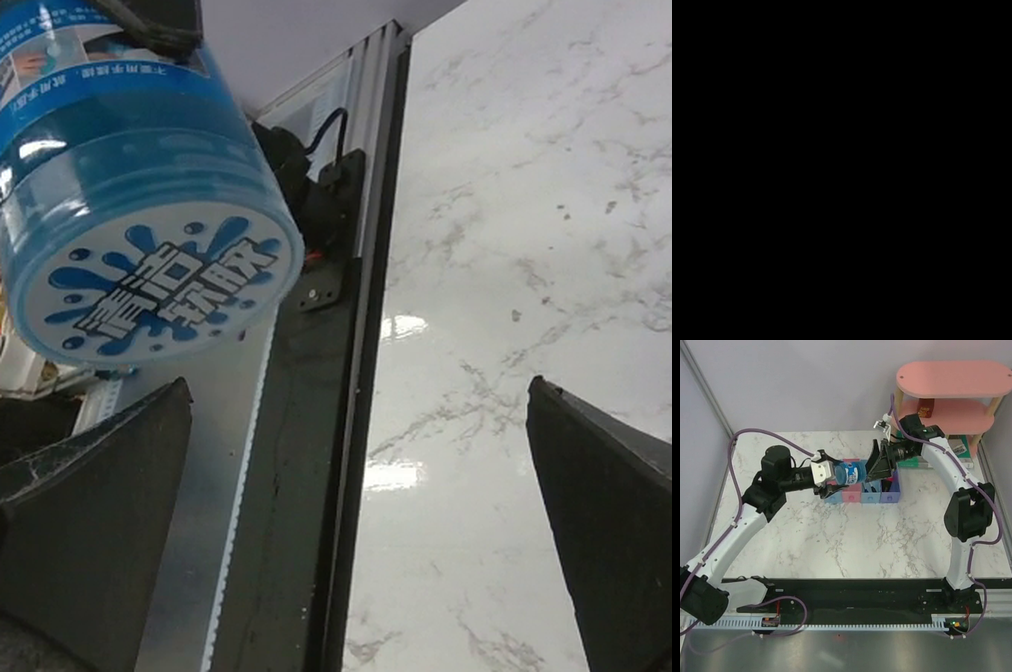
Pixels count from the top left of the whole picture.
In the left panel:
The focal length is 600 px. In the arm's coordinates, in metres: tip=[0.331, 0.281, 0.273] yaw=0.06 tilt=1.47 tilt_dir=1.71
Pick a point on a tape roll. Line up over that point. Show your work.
Tape roll: pixel (124, 194)
Spot straight below the gripper: (664, 555)
Gap right in the image ≈ 0.006 m, ignoring height (the point only appears left of the landing spot because of the viewpoint)
Gap up in the image ≈ 0.013 m
Image right, in the arm's axes = (cos(yaw), sin(yaw)) = (cos(0.06), sin(0.06)) = (0.998, 0.060)
Image up, in the arm's axes = (-sin(yaw), cos(yaw)) = (-0.060, 0.998)
Move = gap right × image right + gap up × image up = 0.006 × (0.998, 0.060) + 0.013 × (-0.060, 0.998) = (0.005, 0.013) m
Goal = tip + move = (0.331, 0.281) + (0.005, 0.013) = (0.336, 0.294) m
Length of the move = √(0.005² + 0.013²) = 0.014 m
Lined up before moving (within 0.02 m)? 0.014 < 0.02, so yes
